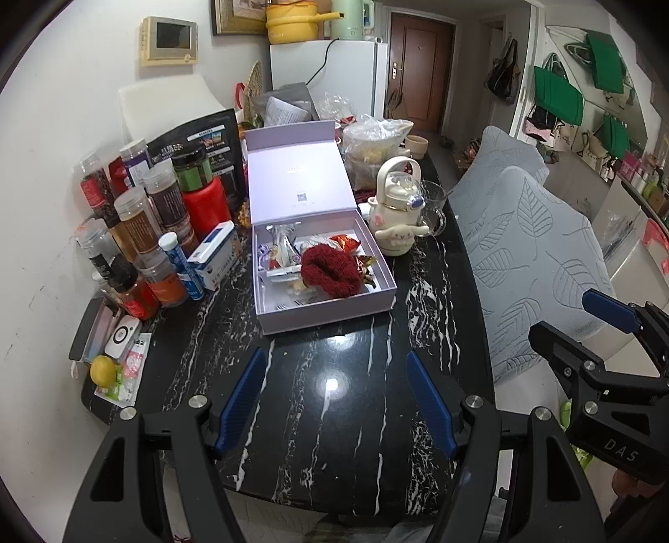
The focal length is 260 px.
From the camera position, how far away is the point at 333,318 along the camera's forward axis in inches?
16.19

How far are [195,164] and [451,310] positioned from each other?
53.9cm

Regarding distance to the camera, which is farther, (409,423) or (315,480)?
(409,423)

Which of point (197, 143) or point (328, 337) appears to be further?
point (197, 143)

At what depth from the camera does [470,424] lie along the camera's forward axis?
0.220 feet

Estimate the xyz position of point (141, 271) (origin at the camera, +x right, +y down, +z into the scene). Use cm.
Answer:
(-33.1, -2.0, 35.3)

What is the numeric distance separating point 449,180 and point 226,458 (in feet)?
8.76

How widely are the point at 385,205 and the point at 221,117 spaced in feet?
1.33

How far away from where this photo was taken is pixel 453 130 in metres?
2.84

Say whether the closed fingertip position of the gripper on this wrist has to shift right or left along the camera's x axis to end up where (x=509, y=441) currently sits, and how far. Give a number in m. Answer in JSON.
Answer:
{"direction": "right", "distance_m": 0.061}

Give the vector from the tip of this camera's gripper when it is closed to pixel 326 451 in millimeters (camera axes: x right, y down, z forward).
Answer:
(-9, 191, 160)

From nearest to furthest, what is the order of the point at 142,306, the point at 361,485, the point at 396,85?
the point at 361,485
the point at 142,306
the point at 396,85

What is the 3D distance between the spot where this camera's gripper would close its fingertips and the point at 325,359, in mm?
262

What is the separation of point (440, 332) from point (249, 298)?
34.3cm

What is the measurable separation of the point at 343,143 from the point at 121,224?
54.4cm

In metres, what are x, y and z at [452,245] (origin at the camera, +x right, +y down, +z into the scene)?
(0.276, -0.086, 0.547)

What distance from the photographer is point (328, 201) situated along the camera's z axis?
524mm

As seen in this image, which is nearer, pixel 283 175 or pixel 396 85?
pixel 283 175

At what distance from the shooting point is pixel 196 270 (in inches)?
16.53

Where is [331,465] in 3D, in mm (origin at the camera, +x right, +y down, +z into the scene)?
(-2, 242, 277)

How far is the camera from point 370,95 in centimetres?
89.9

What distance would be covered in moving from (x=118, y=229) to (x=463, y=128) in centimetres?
354.4

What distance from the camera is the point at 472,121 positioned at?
7.436ft

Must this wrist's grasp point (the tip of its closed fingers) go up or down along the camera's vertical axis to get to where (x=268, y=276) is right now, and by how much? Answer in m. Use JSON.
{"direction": "up", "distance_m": 0.045}

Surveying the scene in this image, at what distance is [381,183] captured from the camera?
1.316 feet

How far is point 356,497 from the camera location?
246 millimetres

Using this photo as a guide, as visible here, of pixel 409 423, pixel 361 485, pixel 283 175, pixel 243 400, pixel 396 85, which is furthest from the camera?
pixel 396 85
